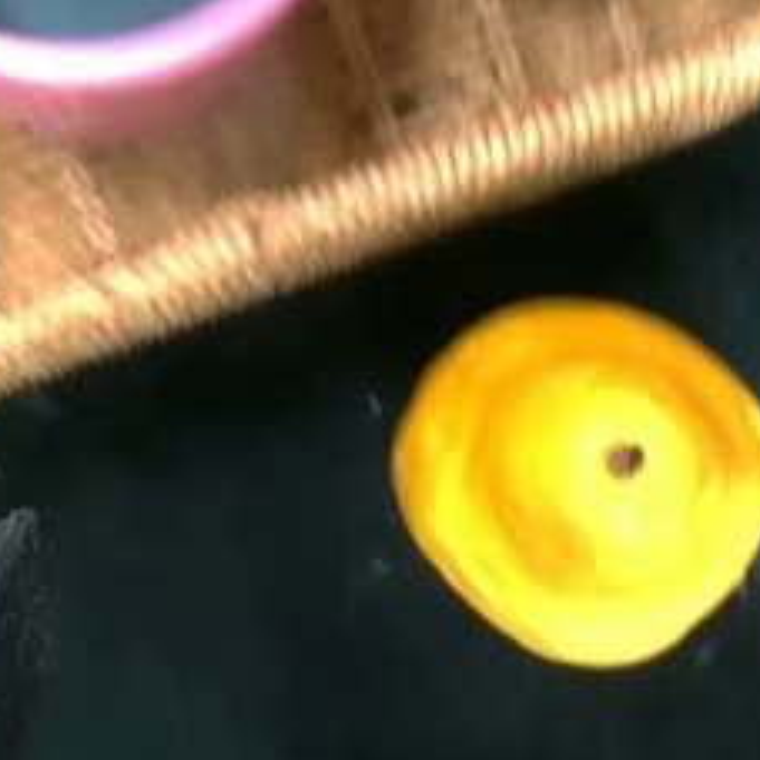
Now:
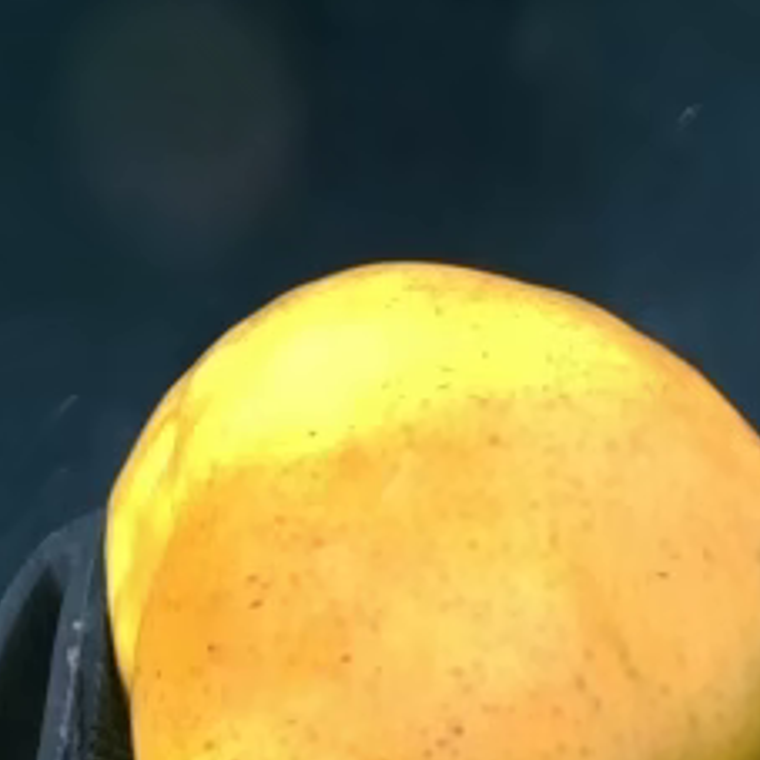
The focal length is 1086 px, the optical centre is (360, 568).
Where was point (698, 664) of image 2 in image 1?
out of view
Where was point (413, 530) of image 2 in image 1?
out of view
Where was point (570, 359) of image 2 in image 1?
out of view
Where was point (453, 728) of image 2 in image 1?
out of view
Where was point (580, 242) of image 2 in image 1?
out of view
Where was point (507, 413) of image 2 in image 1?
out of view
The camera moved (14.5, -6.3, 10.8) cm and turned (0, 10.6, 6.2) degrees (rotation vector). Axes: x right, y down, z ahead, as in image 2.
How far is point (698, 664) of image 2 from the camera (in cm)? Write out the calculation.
In image 1: out of view, so can't triangulate
Depth by eye: about 9.2 cm
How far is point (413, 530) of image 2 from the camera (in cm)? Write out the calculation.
In image 1: out of view, so can't triangulate
Depth by eye: about 8.8 cm
